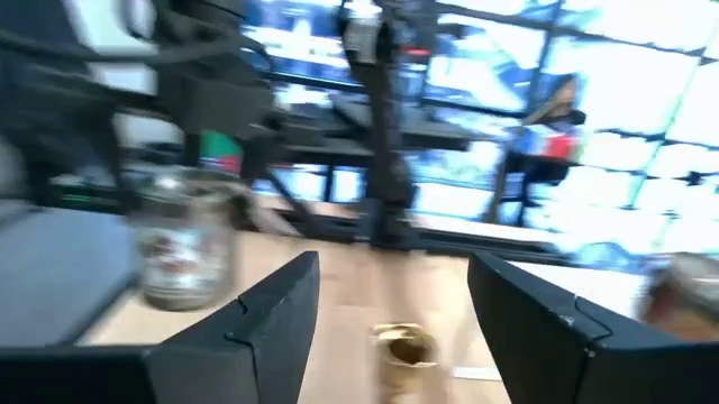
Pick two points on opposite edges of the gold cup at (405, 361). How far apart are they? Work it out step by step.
Actual size ~ 3.0 cm
Edge pixels: (379, 364), (435, 359)
Size in pixels = sqrt((435 - 379)**2 + (364 - 359)**2) = 56 px
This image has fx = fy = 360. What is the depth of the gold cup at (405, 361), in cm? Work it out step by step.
Depth = focal length * actual size / size in pixels = 360 * 3.0 / 56 = 19.3 cm
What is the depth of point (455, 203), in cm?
312.0
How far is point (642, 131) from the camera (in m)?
2.51
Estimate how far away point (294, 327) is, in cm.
7.9
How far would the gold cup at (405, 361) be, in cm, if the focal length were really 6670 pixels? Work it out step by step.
Depth = focal length * actual size / size in pixels = 6670 * 3.0 / 56 = 357.3 cm
